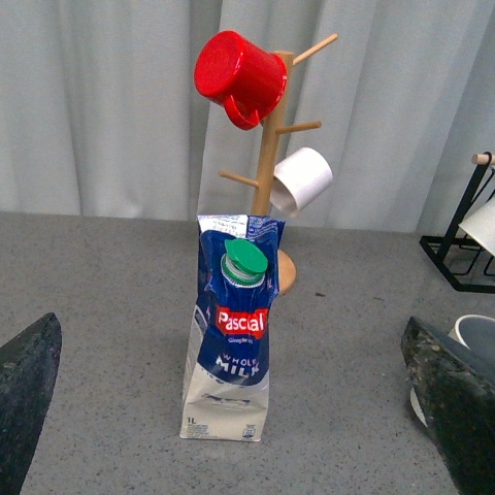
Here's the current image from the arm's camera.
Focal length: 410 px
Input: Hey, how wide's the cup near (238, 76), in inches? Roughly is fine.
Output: Something like 4 in.
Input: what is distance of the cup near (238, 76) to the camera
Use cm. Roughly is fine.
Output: Approximately 38 cm.
